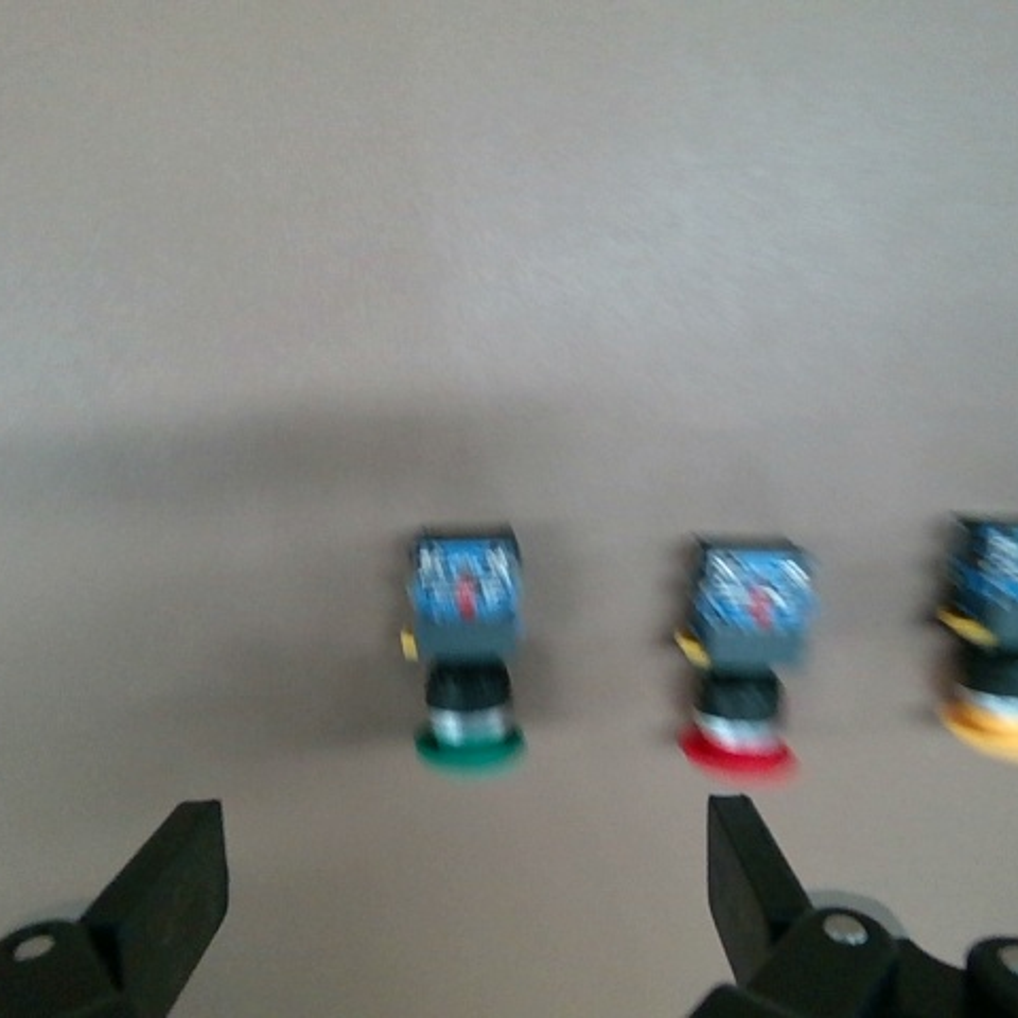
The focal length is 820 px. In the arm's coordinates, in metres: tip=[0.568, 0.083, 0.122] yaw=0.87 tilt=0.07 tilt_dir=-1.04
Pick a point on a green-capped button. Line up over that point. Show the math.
Green-capped button: pixel (467, 639)
Where the gripper would land: (489, 648)
Offset right in the image ≈ -0.006 m
Offset up in the image ≈ 0.003 m
Image right, in the arm's axes = (cos(yaw), sin(yaw)) = (cos(0.87), sin(0.87)) = (0.645, 0.764)
Image up, in the arm's axes = (-sin(yaw), cos(yaw)) = (-0.764, 0.645)
Move = offset right * image right + offset up * image up = -0.006 * (0.645, 0.764) + 0.003 * (-0.764, 0.645) = (-0.006, -0.003) m
Target = tip + move = (0.568, 0.083) + (-0.006, -0.003) = (0.562, 0.080) m
Distance to move = sqrt((-0.006)^2 + (-0.003)^2) = 0.007 m
Lined up before moving (within 0.02 m)? 0.007 < 0.02, so yes
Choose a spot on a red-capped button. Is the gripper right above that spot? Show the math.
Red-capped button: pixel (743, 639)
Where the gripper would land: (489, 648)
Offset right in the image ≈ 0.080 m
Offset up in the image ≈ 0.001 m
Image right, in the arm's axes = (cos(yaw), sin(yaw)) = (cos(0.87), sin(0.87)) = (0.645, 0.764)
Image up, in the arm's axes = (-sin(yaw), cos(yaw)) = (-0.764, 0.645)
Move = offset right * image right + offset up * image up = 0.080 * (0.645, 0.764) + 0.001 * (-0.764, 0.645) = (0.051, 0.062) m
Target = tip + move = (0.568, 0.083) + (0.051, 0.062) = (0.619, 0.145) m
Distance to move = sqrt(0.051^2 + 0.062^2) = 0.080 m
Lined up (within 0.02 m)? 0.080 >= 0.02, so no
